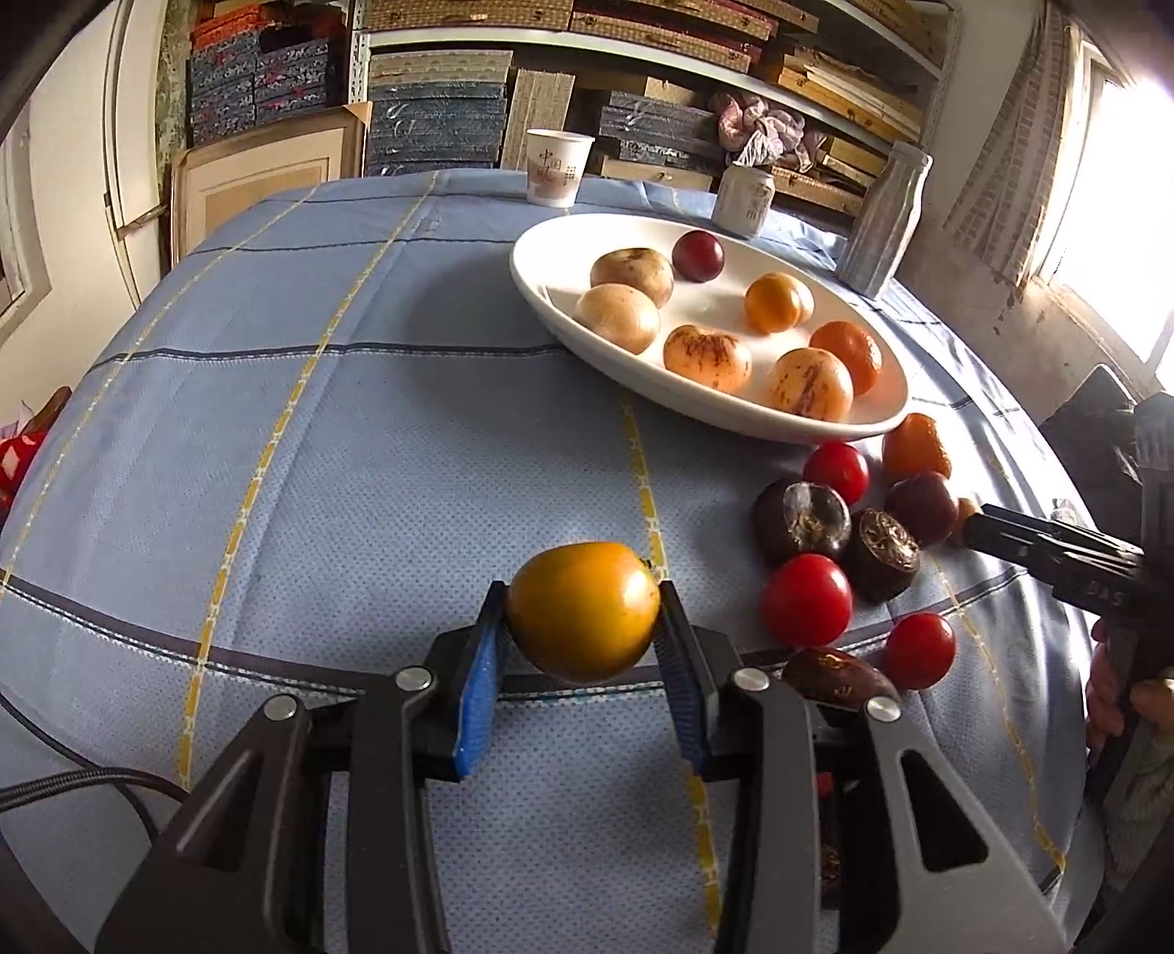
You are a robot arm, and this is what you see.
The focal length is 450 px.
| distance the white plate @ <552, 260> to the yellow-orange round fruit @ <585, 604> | 0.233 m. |
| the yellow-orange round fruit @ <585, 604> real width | 0.036 m. |
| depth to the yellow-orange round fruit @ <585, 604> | 0.094 m. |
